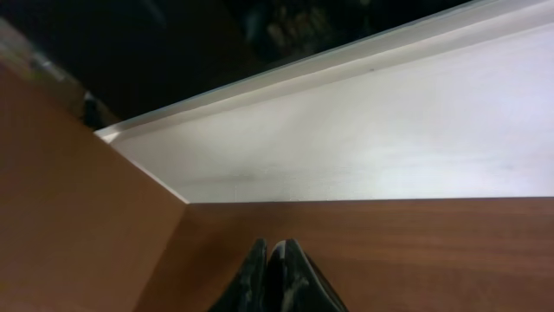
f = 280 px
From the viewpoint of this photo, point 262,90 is 20.7 inches away.
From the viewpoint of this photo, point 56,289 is 28.0 inches away.
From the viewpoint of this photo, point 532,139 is 17.1 inches away.
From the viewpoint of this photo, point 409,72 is 16.1 inches away.
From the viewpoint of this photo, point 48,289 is 27.4 inches away.
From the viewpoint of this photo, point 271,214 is 32.8 inches away.
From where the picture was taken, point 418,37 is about 14.7 inches away.
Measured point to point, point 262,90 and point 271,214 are 16.8 inches apart.
